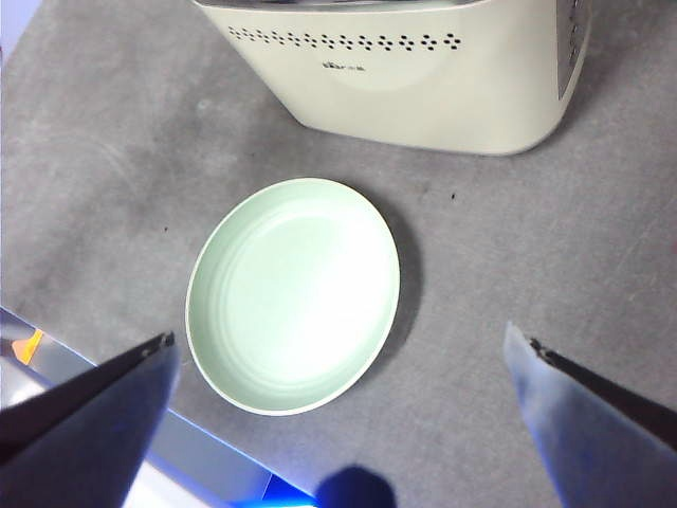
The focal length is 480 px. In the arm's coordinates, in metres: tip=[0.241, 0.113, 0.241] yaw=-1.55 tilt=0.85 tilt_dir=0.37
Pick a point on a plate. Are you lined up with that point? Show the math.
Plate: pixel (294, 294)
Where the gripper would land if it went straight down: (464, 417)
Gap right in the picture ≈ -0.134 m
Gap up in the picture ≈ 0.101 m
Picture right, in the arm's axes = (cos(yaw), sin(yaw)) = (cos(-1.55), sin(-1.55)) = (0.021, -1.000)
Picture up, in the arm's axes = (-sin(yaw), cos(yaw)) = (1.000, 0.021)
Move = gap right × picture right + gap up × picture up = -0.134 × (0.021, -1.000) + 0.101 × (1.000, 0.021) = (0.098, 0.136) m
Goal = tip + move = (0.241, 0.113) + (0.098, 0.136) = (0.339, 0.249) m
Length of the move = √(0.098² + 0.136²) = 0.168 m
Lined up (within 0.02 m)? 0.168 ≥ 0.02, so no
